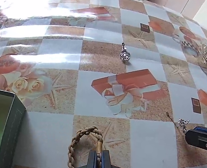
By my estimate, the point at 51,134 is 0.147 metres from the camera.
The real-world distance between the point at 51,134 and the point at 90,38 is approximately 0.162 metres.
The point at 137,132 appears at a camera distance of 0.165 metres.
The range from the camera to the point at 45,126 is 0.151 metres.
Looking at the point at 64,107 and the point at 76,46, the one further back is the point at 76,46.
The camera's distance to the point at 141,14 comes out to 0.309 metres.
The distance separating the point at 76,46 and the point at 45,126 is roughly 0.130 metres.
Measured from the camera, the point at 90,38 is 0.238 metres away.
